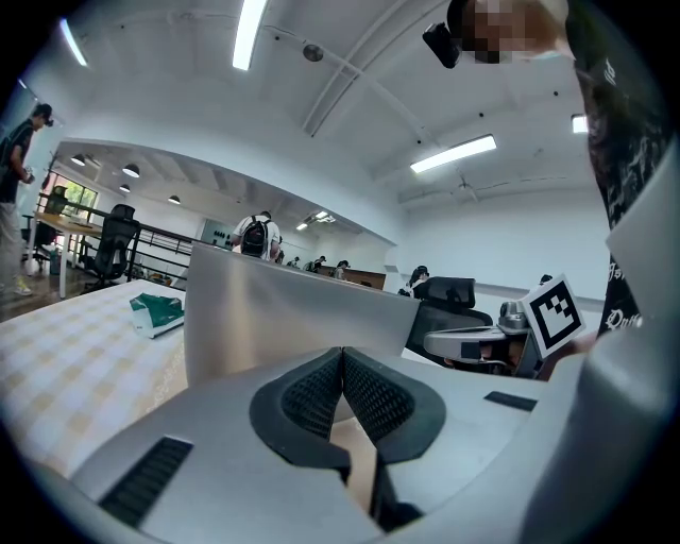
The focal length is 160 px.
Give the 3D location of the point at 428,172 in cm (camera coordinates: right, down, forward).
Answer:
(189.3, -211.2, 286.4)

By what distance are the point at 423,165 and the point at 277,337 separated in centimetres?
304.1

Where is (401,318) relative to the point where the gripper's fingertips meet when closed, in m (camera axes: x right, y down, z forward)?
(0.099, 0.028, 0.156)

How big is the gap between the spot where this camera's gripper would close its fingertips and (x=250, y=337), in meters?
0.106

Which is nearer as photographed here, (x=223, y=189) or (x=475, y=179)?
(x=475, y=179)

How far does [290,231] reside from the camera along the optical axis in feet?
19.583

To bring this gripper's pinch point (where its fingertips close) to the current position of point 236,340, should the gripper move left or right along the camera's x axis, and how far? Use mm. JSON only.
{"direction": "left", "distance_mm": 112}

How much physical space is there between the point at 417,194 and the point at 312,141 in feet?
9.057

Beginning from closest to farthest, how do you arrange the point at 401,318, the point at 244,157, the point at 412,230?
the point at 401,318 → the point at 244,157 → the point at 412,230

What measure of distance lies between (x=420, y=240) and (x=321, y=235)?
4244 mm

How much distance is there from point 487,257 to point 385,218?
2473 millimetres

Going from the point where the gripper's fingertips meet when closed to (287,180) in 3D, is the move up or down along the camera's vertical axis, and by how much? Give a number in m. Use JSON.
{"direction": "up", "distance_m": 1.768}

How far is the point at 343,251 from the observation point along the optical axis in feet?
20.325

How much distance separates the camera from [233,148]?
212.9 centimetres

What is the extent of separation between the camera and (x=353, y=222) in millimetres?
3515

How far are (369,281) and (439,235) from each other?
7.803 feet

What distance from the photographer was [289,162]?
8.725 ft

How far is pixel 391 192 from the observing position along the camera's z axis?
3.932 meters

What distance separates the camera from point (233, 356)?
0.139 metres

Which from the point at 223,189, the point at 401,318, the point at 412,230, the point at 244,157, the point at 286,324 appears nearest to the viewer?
the point at 286,324

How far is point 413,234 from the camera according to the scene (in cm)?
402.9

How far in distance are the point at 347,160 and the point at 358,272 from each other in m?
3.340

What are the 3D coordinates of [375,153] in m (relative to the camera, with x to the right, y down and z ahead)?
(0.766, -2.531, 2.958)

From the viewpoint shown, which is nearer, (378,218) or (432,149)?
(432,149)

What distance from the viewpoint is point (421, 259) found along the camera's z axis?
370.1cm

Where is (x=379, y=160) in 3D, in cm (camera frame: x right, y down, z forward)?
(89.6, -248.1, 314.2)
